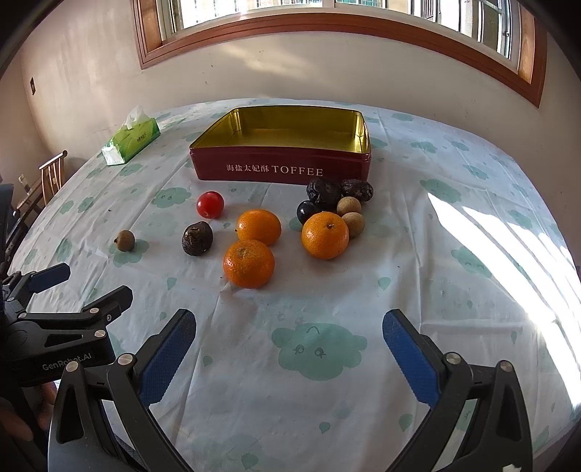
**Question:** Pixel <343, 389> vs pixel <235, 194>: is the first one farther from the camera? Write 1 for yes and 0 for no.
**Answer:** 0

**Question:** Pixel <291, 161> vs pixel <334, 69>: is the first one farther from the camera? Write 1 for yes and 0 for no.
**Answer:** 0

**Question:** Pixel <366, 285> vs pixel <469, 215>: is the first one farther from the camera? Write 1 for yes and 0 for no.
**Answer:** 0

